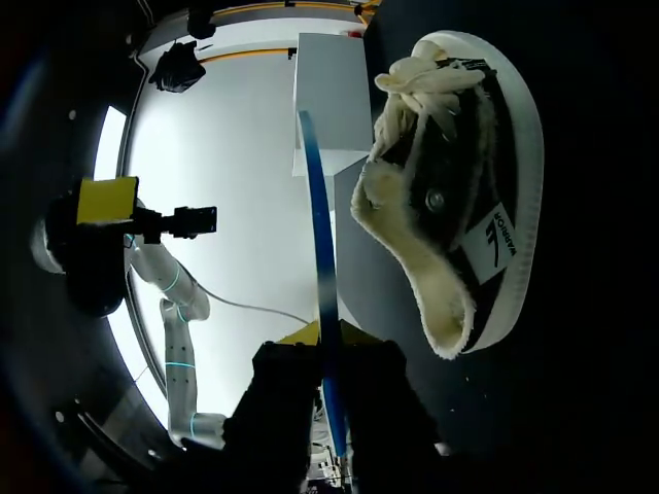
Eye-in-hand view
**Question:** How far does pixel (224, 77) lie from the point of view of this shot, in centimeters? Use a full sentence.
**Answer:** From where the picture was taken, pixel (224, 77) is about 122.7 cm away.

**Question:** Which is nearer to us in this shot, the fleece-lined shoe at (463, 197) or pixel (365, 157)? Use a full sentence.
**Answer:** Between the fleece-lined shoe at (463, 197) and pixel (365, 157), the one closer to the camera is the fleece-lined shoe at (463, 197).

**Question:** Please report the distance between the lens and pixel (443, 365). Report lengths in centimeters. Use a full sentence.
**Answer:** Along the camera's viewing axis, pixel (443, 365) is 19.2 cm out.

**Question:** Can you tell if pixel (280, 73) is more than 300 cm away from the camera?
**Answer:** no

**Question:** For the log: distance between pixel (236, 170) and pixel (262, 100), in centimeters? Use a full sentence.
**Answer:** Pixel (236, 170) and pixel (262, 100) sit about 59.7 cm from each other.

**Question:** Is the camera more than 200 cm away from pixel (236, 170)?
**Answer:** no

**Question:** Checking: how far is pixel (434, 180) from my camera right now, in centimeters? Use a full sentence.
**Answer:** The distance between the lens and pixel (434, 180) is 8.7 cm.

